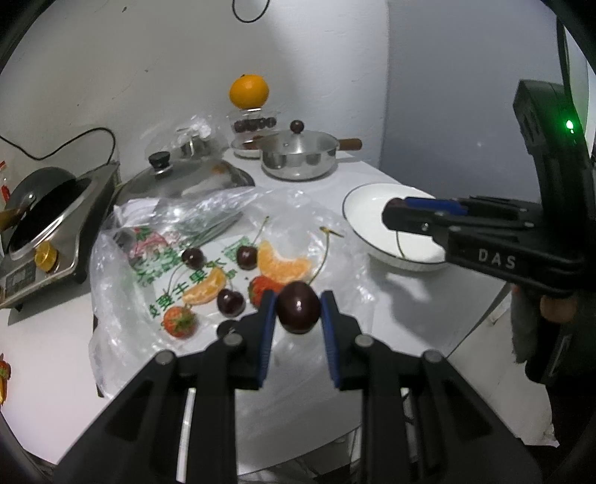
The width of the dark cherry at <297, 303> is 22 millimeters.
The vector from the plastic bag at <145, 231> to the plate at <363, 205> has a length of 310 millimeters.
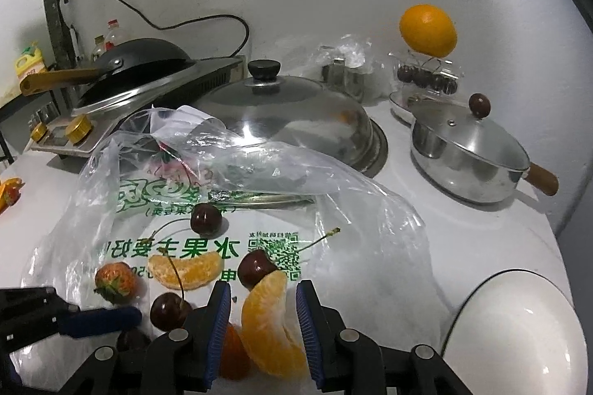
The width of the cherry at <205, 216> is 26 millimeters.
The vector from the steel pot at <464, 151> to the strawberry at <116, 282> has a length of 309 millimeters.
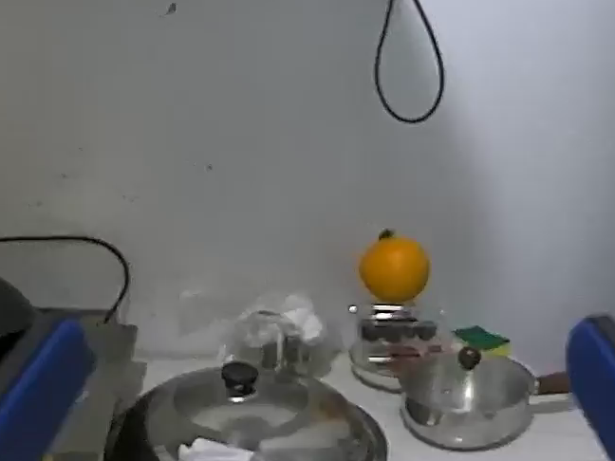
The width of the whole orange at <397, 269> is 90 millimeters.
